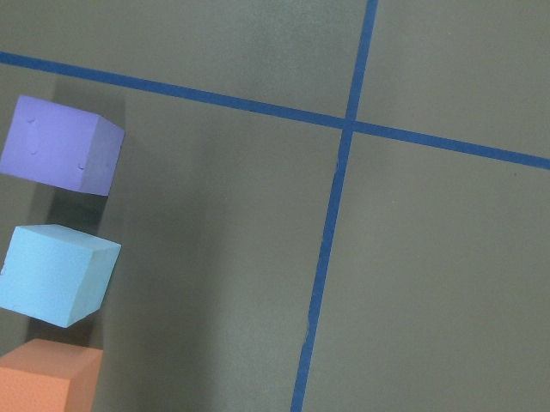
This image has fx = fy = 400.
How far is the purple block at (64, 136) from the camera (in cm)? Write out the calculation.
Physical size ≈ 5.9 cm
Edges: (52, 185), (72, 108)
Apparent size = √((72 − 52)² + (185 − 108)²) = 80 px
Distance = focal length × physical size ÷ apparent size = 400 × 5.9 ÷ 80 = 29.5 cm
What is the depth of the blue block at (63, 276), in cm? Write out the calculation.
Physical size ≈ 8.0 cm
Edges: (6, 258), (105, 290)
Apparent size = √((105 − 6)² + (290 − 258)²) = 104 px
Distance = focal length × physical size ÷ apparent size = 400 × 8.0 ÷ 104 = 30.8 cm
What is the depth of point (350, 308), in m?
0.363
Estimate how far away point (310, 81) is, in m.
0.367
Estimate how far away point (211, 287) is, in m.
0.358
